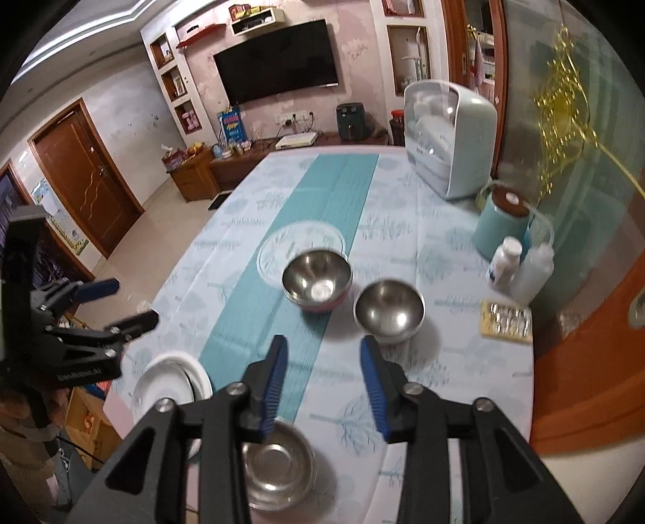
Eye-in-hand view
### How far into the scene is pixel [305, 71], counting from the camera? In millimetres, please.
Roughly 1476 mm.

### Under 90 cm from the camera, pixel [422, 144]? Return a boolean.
True

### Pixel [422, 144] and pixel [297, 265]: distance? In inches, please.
Roughly 18.2 in.

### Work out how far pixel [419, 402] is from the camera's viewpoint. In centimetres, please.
Roughly 7.8 cm.

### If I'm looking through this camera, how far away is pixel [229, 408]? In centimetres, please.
Roughly 7.5 cm.

